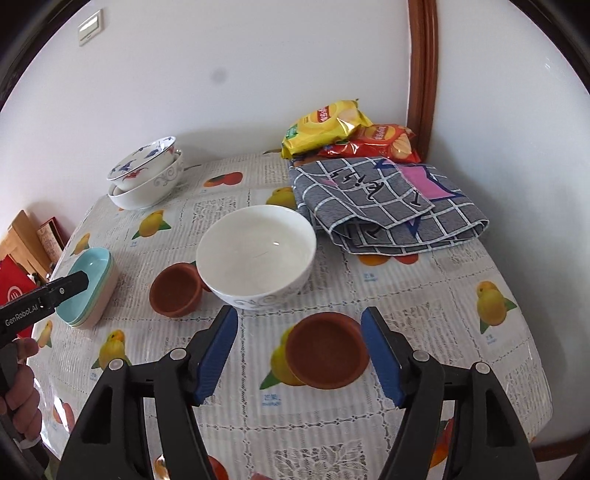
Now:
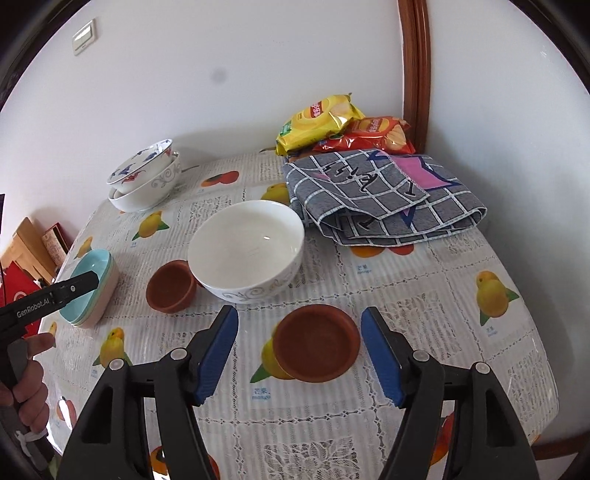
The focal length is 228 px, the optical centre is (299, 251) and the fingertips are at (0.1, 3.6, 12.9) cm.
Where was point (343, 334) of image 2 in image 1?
[352, 341]
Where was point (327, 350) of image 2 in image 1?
[337, 357]
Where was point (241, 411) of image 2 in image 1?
[251, 417]
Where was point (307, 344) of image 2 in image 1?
[317, 351]
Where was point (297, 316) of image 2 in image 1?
[307, 324]
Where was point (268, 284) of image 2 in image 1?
[281, 292]
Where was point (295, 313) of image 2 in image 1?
[305, 321]
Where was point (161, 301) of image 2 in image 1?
[165, 305]
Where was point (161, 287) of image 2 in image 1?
[164, 290]
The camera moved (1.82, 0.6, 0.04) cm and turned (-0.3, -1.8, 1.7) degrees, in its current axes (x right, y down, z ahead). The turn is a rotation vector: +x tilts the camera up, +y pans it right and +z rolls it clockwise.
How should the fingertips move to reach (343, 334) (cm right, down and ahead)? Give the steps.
Match in image 1: (352, 341)
Lens distortion: too large to triangulate
Estimated depth ≈ 18.5 cm
Right of the camera ≈ 3.7 cm
Down from the camera ≈ 7.1 cm
From the fingertips = (right, down, depth) - fingertips = (3.7, 7.1, 18.5) - (0.1, 3.6, 12.9) = (3.6, 3.5, 5.6) cm
Between the fingers? no
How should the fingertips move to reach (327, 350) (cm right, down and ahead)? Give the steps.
Match in image 1: (337, 357)
Lens distortion: too large to triangulate
Estimated depth ≈ 18.4 cm
Right of the camera ≈ 2.4 cm
Down from the camera ≈ 8.6 cm
From the fingertips = (right, down, depth) - fingertips = (2.4, 8.6, 18.4) - (0.1, 3.6, 12.9) = (2.3, 5.0, 5.5) cm
Between the fingers? no
